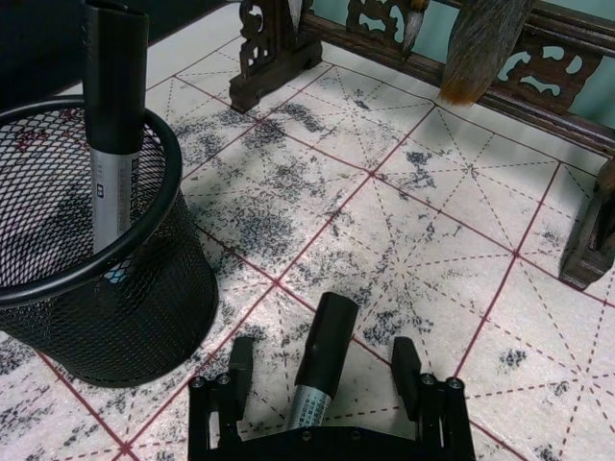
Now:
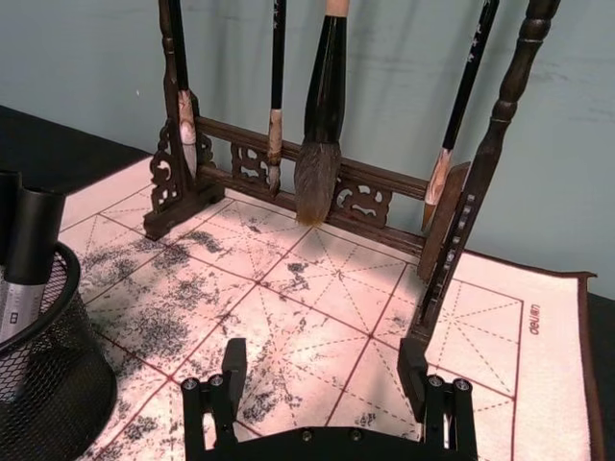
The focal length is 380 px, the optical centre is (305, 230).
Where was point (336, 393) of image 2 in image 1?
[476, 321]
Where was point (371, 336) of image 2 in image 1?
[516, 254]
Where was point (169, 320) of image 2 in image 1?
[269, 212]
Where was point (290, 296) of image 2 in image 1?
[412, 194]
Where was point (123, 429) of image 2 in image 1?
[229, 336]
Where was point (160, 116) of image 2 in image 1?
out of view
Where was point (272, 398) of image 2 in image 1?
[397, 318]
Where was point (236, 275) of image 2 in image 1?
[344, 162]
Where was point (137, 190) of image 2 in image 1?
[216, 48]
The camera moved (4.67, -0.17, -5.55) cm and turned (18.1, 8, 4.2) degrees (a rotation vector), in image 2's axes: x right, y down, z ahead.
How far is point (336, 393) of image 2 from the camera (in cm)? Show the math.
Same point in image 1: (476, 321)
Lens distortion: small
Corrected for the turn = (476, 321) rotated by (-18.1, -8, -4.2) degrees = (444, 441)
Shift in x = 444 - 336 = 108 px
Pixels from centre = 444 - 305 = 139 px
Depth = (focal length * move right - pixels from centre * move ahead) / shift = (380 * 4.67 - 139 * (-5.55)) / 108 = (1774.6 - (-771.45)) / 108 = 2546.05 / 108 = 23.6 cm
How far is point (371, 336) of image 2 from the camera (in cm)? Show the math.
Same point in image 1: (516, 254)
Lens distortion: small
Corrected for the turn = (516, 254) rotated by (-18.1, -8, -4.2) degrees = (467, 361)
Shift in x = 467 - 371 = 96 px
Pixels from centre = 467 - 305 = 162 px
Depth = (focal length * move right - pixels from centre * move ahead) / shift = (380 * 4.67 - 162 * (-5.55)) / 96 = (1774.6 - (-899.1)) / 96 = 2673.7 / 96 = 27.9 cm
